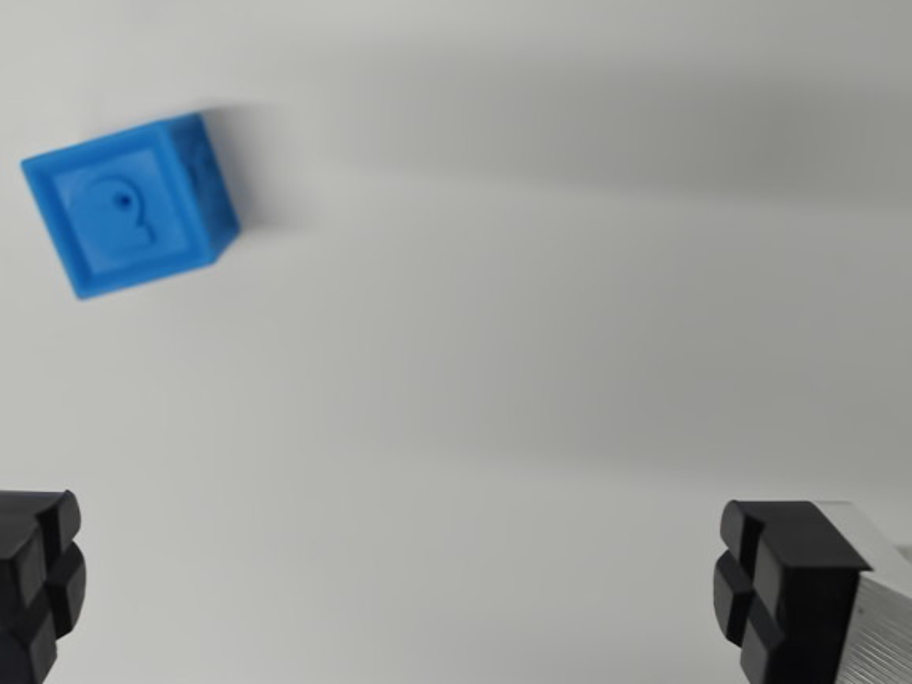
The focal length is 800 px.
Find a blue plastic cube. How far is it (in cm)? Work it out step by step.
Position in the image: (135, 203)
Edge pixels: (49, 231), (223, 181)
Span in the image = √((223 - 49)² + (231 - 181)²) = 181 px
Real span ≈ 7.0 cm
Distance = focal length × real span / span in the image = 800 × 7.0 / 181 = 30.9 cm
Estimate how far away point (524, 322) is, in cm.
35.6
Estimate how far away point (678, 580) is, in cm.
39.0
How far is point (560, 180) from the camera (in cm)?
33.9
